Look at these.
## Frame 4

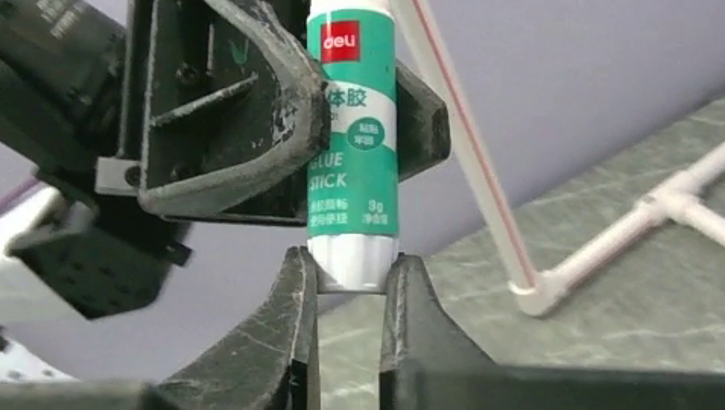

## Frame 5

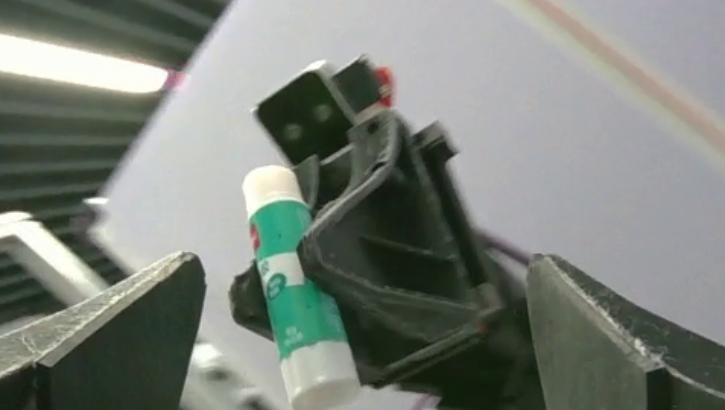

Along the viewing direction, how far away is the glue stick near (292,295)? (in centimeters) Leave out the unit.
18.3
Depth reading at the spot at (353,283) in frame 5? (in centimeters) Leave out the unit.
19.0
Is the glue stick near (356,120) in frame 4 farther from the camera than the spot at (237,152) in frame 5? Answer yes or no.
No.
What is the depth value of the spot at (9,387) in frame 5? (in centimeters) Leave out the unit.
7.9
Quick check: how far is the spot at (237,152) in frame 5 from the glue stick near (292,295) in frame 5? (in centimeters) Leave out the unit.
68.6
